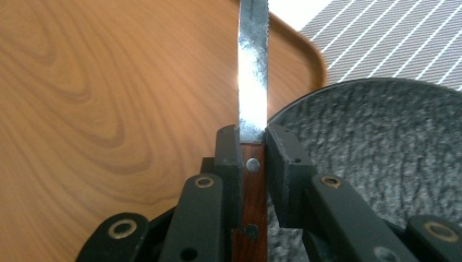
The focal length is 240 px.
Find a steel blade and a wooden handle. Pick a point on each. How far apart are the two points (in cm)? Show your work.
Steel blade: pixel (254, 20), depth ≈ 9.8 cm
Wooden handle: pixel (248, 245), depth ≈ 8.8 cm
Difference in the image plane ≈ 8.8 cm
Depth difference = 9.8 - 8.8 = 1.0 cm
Straight-line distance = sqrt(difference in the image plane^2 + depth difference^2) = sqrt(8.8^2 + 1.0^2) = 8.9 cm
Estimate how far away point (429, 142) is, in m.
0.144
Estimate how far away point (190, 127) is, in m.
0.167
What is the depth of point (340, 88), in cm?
14.9
